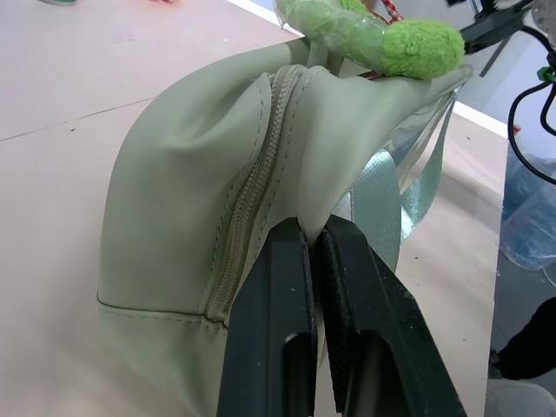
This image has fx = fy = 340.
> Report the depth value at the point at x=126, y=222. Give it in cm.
~10.7 cm
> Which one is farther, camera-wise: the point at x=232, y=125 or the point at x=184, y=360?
the point at x=184, y=360
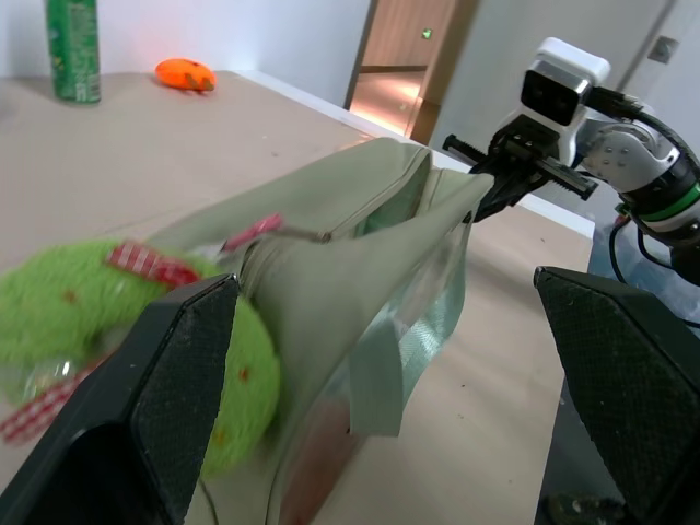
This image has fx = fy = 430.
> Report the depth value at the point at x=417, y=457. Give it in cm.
~26.4 cm
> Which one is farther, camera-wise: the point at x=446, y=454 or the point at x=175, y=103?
the point at x=175, y=103
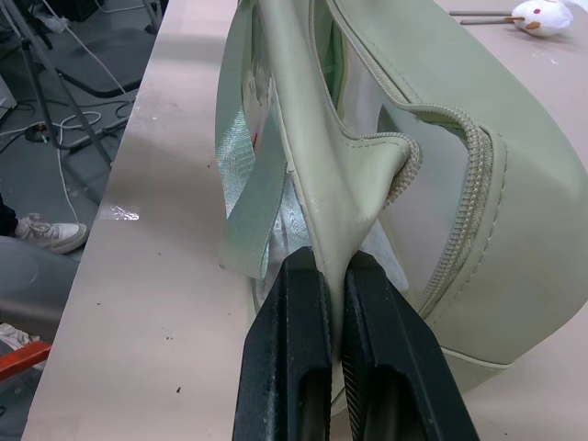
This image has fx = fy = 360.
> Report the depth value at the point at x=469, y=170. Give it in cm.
~8.2 cm
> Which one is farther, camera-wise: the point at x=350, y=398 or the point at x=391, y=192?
the point at x=391, y=192
